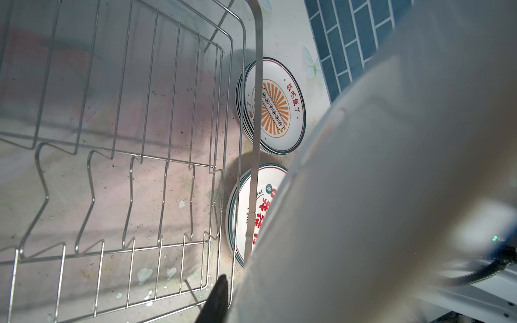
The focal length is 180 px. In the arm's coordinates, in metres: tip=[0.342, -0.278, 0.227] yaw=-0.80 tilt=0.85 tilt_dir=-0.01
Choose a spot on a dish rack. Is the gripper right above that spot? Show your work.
Dish rack: pixel (87, 253)
Spot straight below the gripper: (156, 227)
Offset right in the image ~ -0.073 m
Offset up in the image ~ -0.020 m
Image right, in the arm's axes = (cos(yaw), sin(yaw)) = (cos(-0.80), sin(-0.80)) = (0.697, -0.717)
Image up, in the arm's axes = (-sin(yaw), cos(yaw)) = (0.717, 0.697)
Move = offset right * image right + offset up * image up = -0.073 * (0.697, -0.717) + (-0.020) * (0.717, 0.697) = (-0.065, 0.038) m
Target = tip + move = (0.342, -0.278) + (-0.065, 0.038) = (0.277, -0.240) m
Length of the move = sqrt((-0.065)**2 + 0.038**2) = 0.075 m
Lined up (within 0.02 m)? 0.075 >= 0.02, so no
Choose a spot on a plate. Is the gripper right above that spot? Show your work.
Plate: pixel (271, 172)
Spot straight below the gripper: (156, 227)
Offset right in the image ~ 0.199 m
Offset up in the image ~ 0.084 m
Image right, in the arm's axes = (cos(yaw), sin(yaw)) = (cos(-0.80), sin(-0.80)) = (0.697, -0.717)
Image up, in the arm's axes = (-sin(yaw), cos(yaw)) = (0.717, 0.697)
Move = offset right * image right + offset up * image up = 0.199 * (0.697, -0.717) + 0.084 * (0.717, 0.697) = (0.199, -0.084) m
Target = tip + move = (0.342, -0.278) + (0.199, -0.084) = (0.541, -0.362) m
Length of the move = sqrt(0.199**2 + (-0.084)**2) = 0.216 m
Lined up (within 0.02 m)? 0.216 >= 0.02, so no
